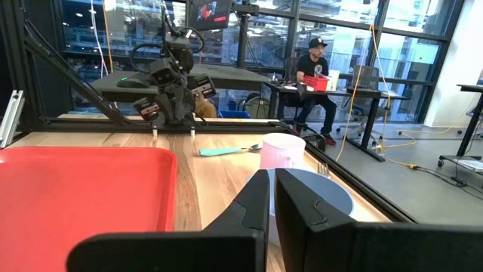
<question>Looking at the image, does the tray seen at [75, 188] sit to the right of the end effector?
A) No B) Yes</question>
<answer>A)</answer>
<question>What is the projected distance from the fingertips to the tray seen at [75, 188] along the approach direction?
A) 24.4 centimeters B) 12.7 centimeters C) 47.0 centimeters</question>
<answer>A)</answer>
